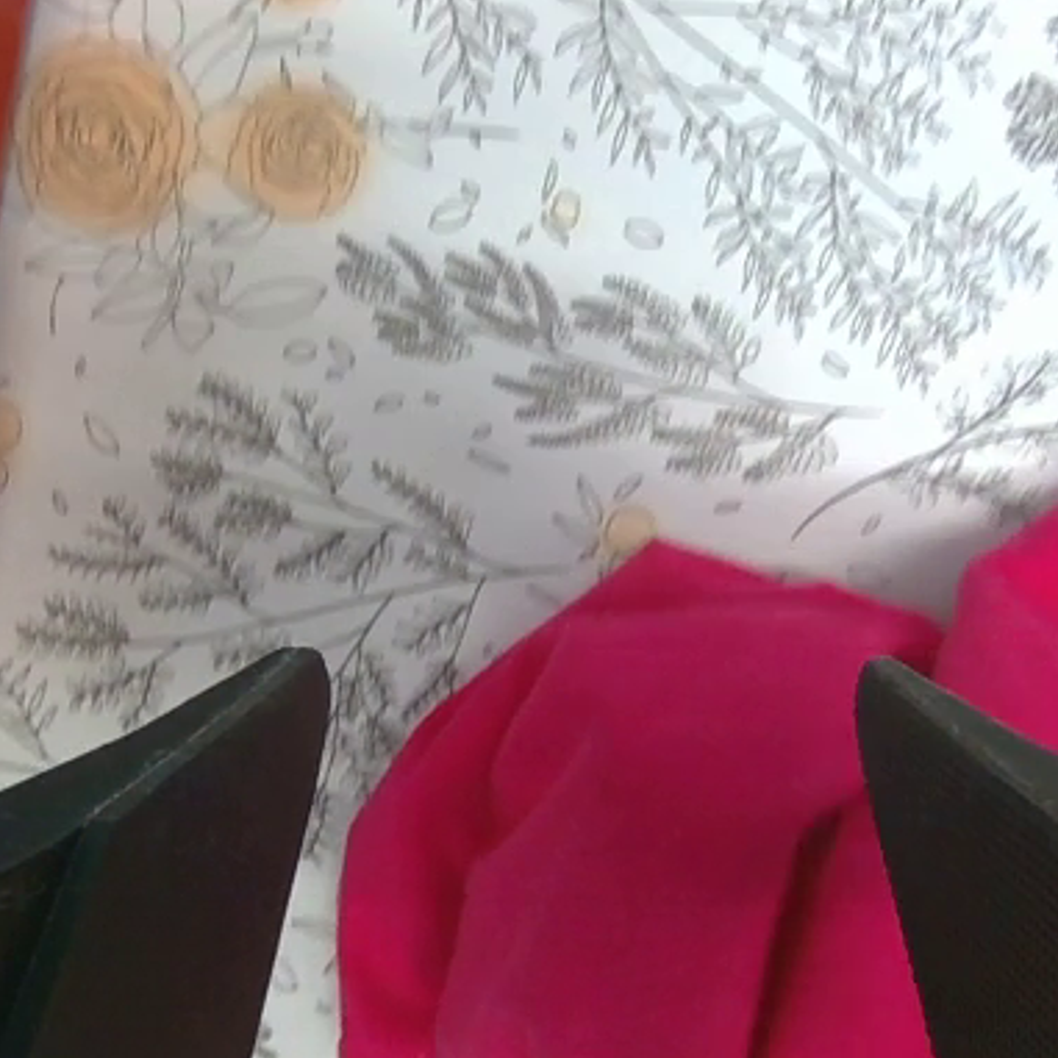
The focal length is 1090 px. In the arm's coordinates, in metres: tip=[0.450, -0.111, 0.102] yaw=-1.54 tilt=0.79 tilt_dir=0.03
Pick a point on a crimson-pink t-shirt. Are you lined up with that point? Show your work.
Crimson-pink t-shirt: pixel (642, 959)
Spot straight below the gripper: (588, 614)
Offset right in the image ≈ 0.009 m
Offset up in the image ≈ -0.052 m
Image right, in the arm's axes = (cos(yaw), sin(yaw)) = (cos(-1.54), sin(-1.54)) = (0.031, -1.000)
Image up, in the arm's axes = (-sin(yaw), cos(yaw)) = (1.000, 0.031)
Move = offset right * image right + offset up * image up = 0.009 * (0.031, -1.000) + (-0.052) * (1.000, 0.031) = (-0.052, -0.011) m
Goal = tip + move = (0.450, -0.111) + (-0.052, -0.011) = (0.398, -0.122) m
Distance to move = sqrt((-0.052)^2 + (-0.011)^2) = 0.053 m
Lined up (within 0.02 m)? 0.053 >= 0.02, so no
